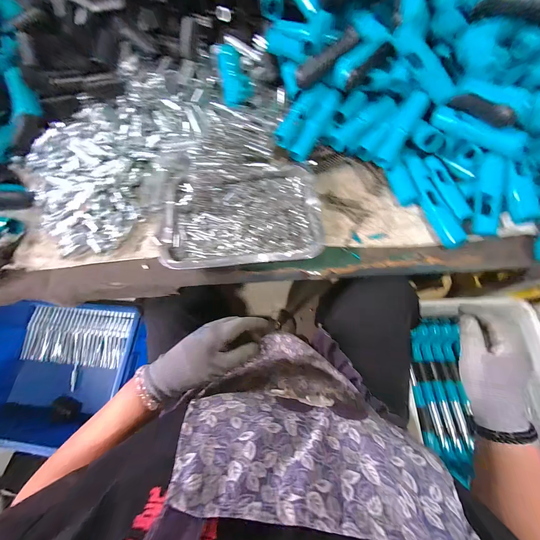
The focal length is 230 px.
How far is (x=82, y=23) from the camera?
42.5 centimetres

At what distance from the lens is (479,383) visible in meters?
0.295

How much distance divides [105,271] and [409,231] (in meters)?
0.503

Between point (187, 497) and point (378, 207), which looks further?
point (378, 207)

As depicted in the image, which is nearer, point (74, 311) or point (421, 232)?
point (421, 232)

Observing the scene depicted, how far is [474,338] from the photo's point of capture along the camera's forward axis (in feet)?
1.020

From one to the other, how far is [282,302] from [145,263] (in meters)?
0.641

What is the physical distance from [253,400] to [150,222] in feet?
1.086

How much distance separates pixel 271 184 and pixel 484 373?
1.340 ft

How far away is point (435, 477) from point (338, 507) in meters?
0.098

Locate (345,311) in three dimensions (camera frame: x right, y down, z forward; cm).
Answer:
(16.2, 8.8, 50.1)

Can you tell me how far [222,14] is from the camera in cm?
45.1

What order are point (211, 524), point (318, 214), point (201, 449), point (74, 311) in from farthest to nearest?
1. point (74, 311)
2. point (318, 214)
3. point (201, 449)
4. point (211, 524)

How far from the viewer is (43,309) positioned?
62.9cm

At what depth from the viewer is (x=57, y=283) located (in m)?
0.390

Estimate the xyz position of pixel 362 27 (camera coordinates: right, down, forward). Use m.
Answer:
(0.144, -0.375, 0.360)

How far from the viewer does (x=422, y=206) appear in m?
0.381

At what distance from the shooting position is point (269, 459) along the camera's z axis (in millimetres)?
191

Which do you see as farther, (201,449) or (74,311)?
(74,311)

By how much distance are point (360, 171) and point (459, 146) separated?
0.477 feet

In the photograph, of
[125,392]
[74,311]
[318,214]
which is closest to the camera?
[125,392]

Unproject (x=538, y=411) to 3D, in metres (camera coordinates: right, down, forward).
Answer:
(0.668, 0.354, 0.579)

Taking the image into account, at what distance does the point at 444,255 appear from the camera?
1.202 ft
